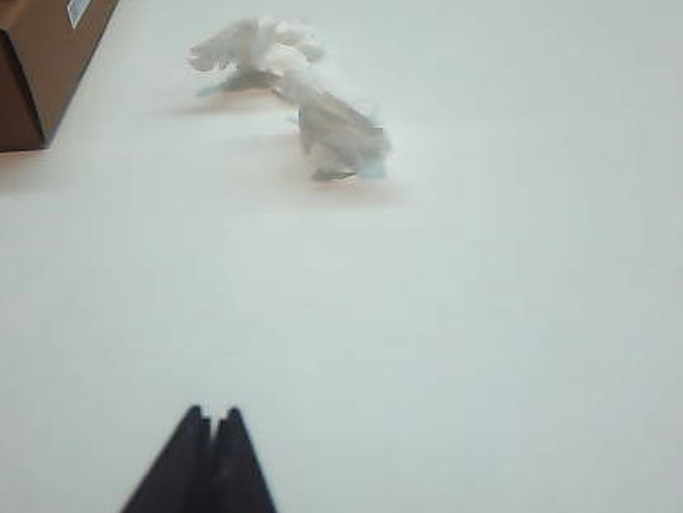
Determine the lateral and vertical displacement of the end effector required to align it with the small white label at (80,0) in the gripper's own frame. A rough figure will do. 11 cm left / 6 cm down.
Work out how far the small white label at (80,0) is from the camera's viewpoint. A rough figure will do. 41 cm.
